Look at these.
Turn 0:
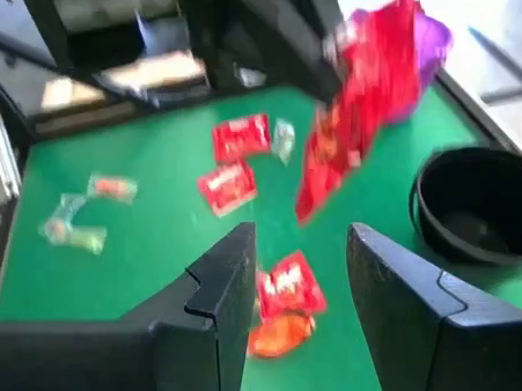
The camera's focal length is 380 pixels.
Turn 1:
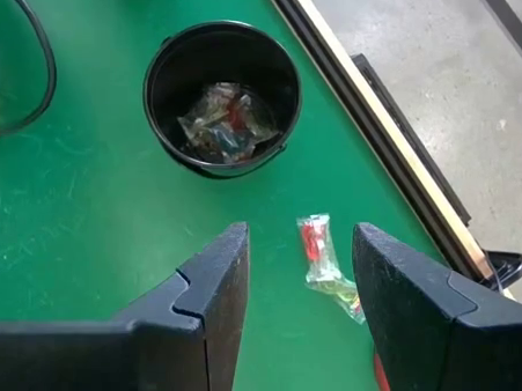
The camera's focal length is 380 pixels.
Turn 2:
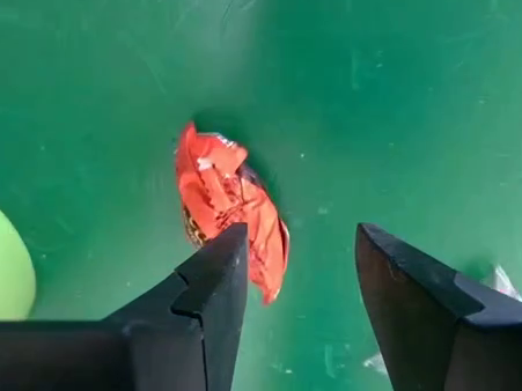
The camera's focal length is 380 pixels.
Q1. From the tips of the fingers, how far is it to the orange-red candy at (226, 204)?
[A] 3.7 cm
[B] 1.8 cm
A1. A

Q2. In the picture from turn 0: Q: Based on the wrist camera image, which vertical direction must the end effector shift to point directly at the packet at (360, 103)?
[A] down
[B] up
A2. B

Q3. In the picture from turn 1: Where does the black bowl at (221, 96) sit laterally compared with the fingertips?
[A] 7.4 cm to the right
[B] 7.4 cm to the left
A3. B

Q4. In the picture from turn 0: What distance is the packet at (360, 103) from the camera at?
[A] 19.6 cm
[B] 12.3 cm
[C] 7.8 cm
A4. B

